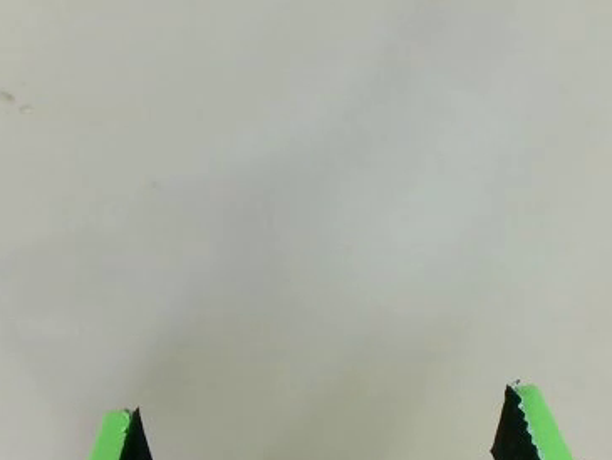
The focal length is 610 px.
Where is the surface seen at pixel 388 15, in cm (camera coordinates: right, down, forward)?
(4.2, -10.9, 29.5)

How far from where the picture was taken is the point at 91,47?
0.287 metres

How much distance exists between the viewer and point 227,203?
294 mm

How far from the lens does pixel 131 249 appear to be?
0.292 meters

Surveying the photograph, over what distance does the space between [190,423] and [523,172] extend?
21.6 cm

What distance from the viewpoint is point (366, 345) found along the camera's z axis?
0.301 metres

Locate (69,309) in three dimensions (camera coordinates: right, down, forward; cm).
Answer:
(-12.0, 4.0, 29.2)

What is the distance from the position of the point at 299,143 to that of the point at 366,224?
51 millimetres

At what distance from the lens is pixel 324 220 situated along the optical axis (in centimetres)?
29.7

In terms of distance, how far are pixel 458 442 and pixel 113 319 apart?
0.192m

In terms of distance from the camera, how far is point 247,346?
297mm

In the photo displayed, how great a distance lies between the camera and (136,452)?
0.398ft

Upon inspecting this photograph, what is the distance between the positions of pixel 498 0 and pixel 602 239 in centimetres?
13.9

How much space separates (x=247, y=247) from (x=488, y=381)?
0.145 metres

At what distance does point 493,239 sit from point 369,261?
0.216ft

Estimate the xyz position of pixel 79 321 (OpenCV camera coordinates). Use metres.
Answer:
(-0.115, 0.046, 0.292)

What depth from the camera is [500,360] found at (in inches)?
12.03

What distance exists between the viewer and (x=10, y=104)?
28.6 centimetres
